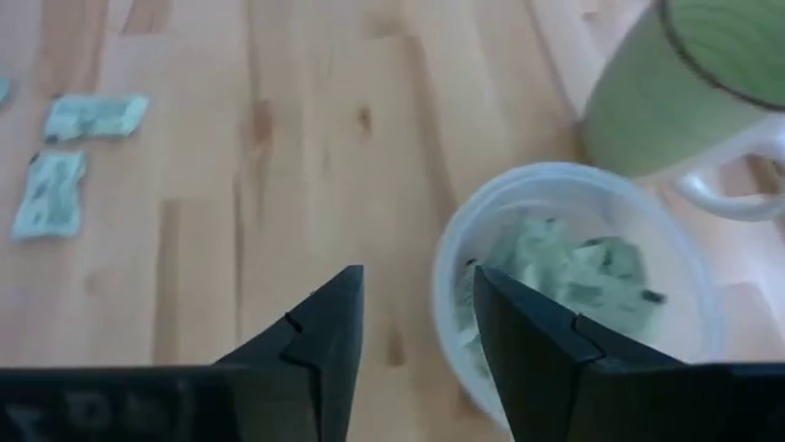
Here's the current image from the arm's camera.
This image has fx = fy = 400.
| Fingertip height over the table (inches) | 4.6 |
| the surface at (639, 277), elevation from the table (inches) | 3.0 |
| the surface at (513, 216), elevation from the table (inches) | 3.1 |
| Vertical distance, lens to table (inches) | 8.9 |
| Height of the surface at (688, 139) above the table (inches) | 2.9 |
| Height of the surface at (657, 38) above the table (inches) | 3.8 |
